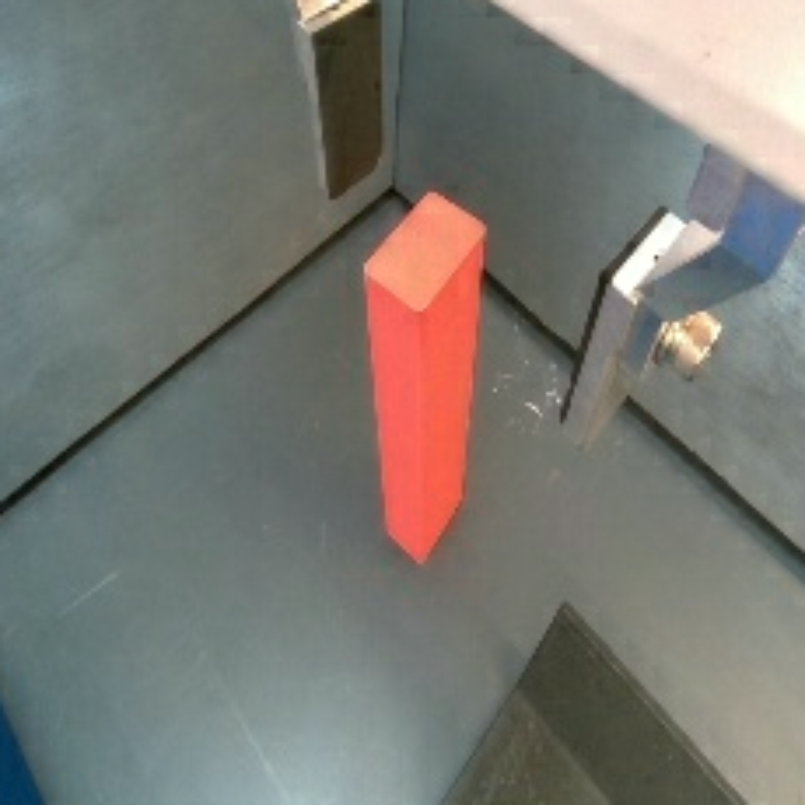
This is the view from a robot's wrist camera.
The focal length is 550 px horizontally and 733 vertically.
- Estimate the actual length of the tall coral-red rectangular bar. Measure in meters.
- Roughly 0.150m.
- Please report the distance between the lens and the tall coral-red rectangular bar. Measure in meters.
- Roughly 0.197m.
